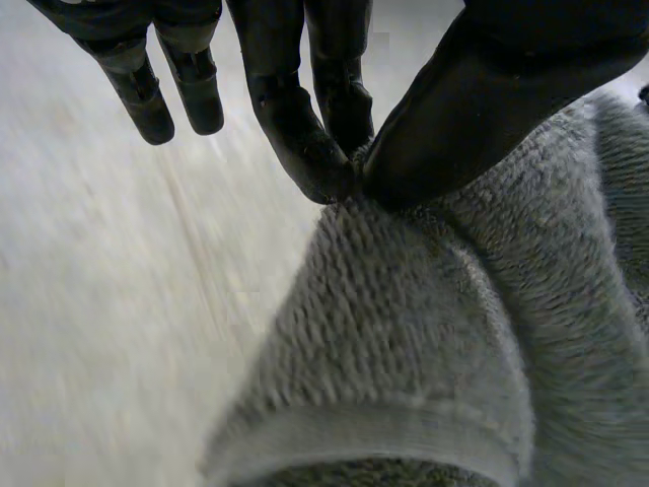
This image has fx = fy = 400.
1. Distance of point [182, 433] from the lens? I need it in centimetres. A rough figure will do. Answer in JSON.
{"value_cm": 55}
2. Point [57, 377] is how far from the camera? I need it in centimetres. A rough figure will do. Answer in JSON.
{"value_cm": 53}
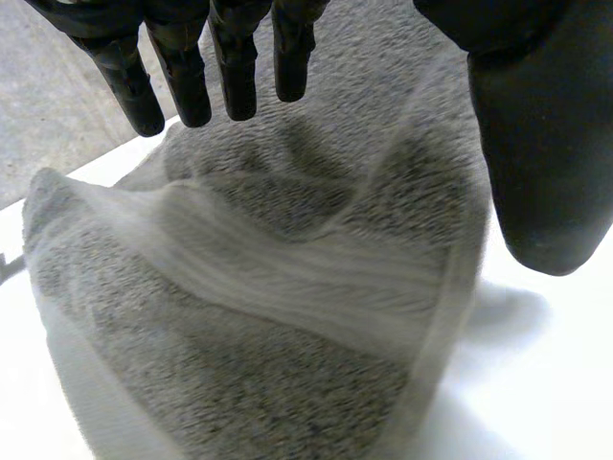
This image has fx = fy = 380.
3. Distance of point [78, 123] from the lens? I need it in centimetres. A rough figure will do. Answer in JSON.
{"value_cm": 61}
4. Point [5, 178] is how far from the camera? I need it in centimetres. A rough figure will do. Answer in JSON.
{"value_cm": 57}
